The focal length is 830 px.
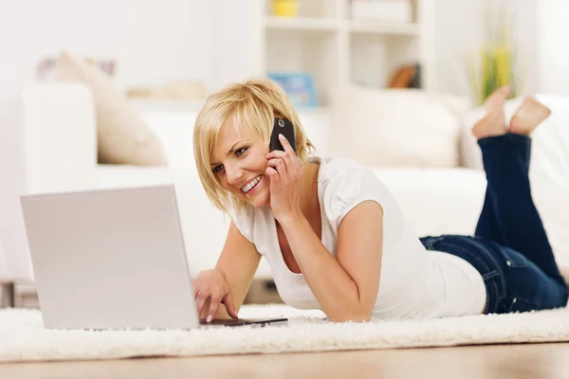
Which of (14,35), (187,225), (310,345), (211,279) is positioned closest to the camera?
(310,345)

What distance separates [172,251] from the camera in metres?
1.24

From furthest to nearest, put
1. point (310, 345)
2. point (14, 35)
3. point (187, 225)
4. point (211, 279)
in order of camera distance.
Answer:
point (14, 35) → point (187, 225) → point (211, 279) → point (310, 345)

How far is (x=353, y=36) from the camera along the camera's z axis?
192 inches

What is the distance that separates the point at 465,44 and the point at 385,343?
4.01 metres

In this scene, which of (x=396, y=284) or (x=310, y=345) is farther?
(x=396, y=284)

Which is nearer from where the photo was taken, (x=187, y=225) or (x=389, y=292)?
(x=389, y=292)

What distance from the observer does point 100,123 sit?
261cm

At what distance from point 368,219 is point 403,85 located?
3242 millimetres

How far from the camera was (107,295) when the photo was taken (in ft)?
4.37

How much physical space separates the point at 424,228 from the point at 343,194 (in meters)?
1.16

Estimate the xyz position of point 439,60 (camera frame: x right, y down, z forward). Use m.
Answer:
(0.94, -0.78, 5.03)

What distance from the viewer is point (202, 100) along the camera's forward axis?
4152 millimetres

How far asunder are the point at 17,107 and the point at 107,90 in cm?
40

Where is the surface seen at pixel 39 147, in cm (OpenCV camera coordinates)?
(-69, -12, 235)

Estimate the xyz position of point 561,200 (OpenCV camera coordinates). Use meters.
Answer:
(0.85, 0.03, 2.54)

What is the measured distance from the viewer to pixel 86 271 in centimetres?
134

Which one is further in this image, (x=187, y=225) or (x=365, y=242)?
(x=187, y=225)

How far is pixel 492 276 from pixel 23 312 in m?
1.13

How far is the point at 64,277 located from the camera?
137 centimetres

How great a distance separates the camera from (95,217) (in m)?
1.29

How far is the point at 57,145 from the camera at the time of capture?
2.38 meters

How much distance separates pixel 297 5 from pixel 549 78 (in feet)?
4.65
